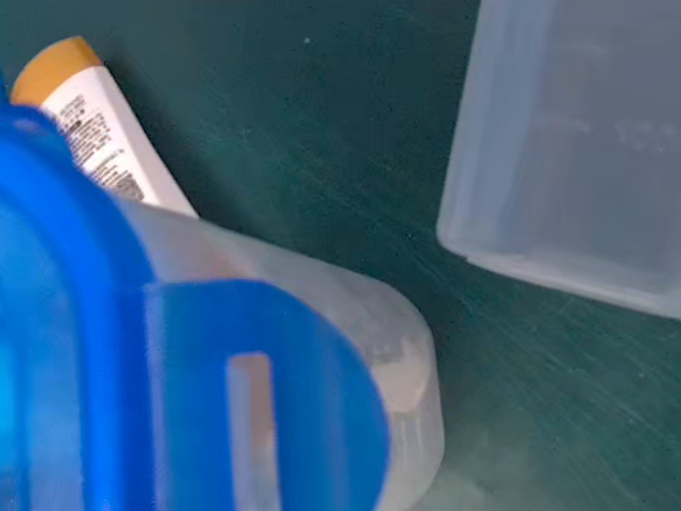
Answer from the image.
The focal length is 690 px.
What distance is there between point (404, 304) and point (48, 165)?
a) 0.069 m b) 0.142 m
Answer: b
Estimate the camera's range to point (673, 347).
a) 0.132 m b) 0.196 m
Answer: b
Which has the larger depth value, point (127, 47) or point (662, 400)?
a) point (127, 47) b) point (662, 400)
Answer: a
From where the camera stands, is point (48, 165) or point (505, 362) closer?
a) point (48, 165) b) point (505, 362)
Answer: a
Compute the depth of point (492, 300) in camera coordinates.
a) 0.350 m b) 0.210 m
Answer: b
